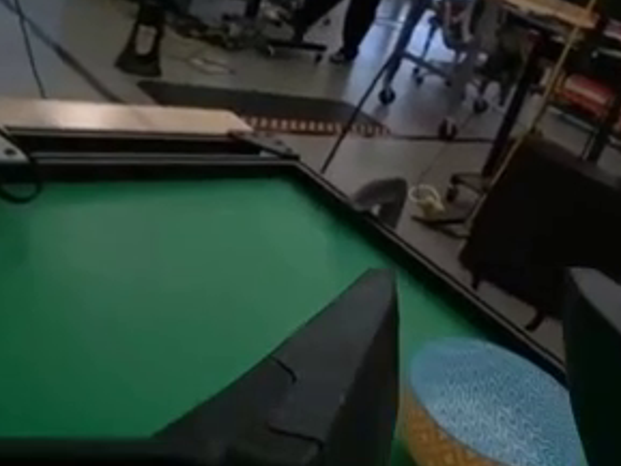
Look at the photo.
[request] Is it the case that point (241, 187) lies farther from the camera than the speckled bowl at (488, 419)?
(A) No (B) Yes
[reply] B
